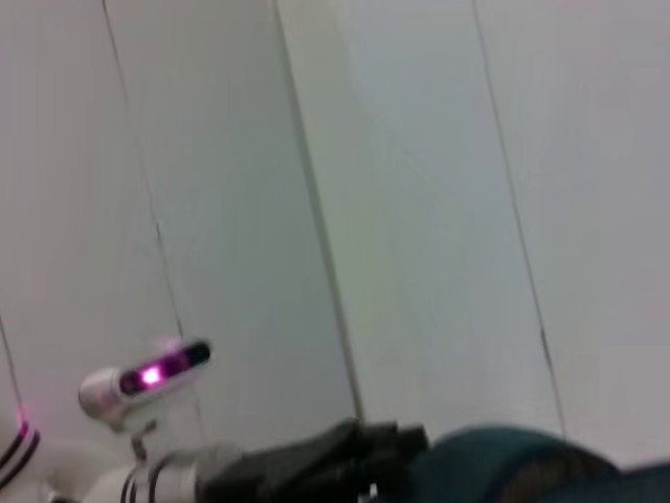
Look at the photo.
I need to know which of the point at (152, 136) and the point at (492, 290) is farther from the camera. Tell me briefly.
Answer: The point at (152, 136) is more distant.
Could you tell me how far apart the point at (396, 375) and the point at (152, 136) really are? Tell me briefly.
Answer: Around 26.6 in.
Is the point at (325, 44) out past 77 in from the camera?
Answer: no
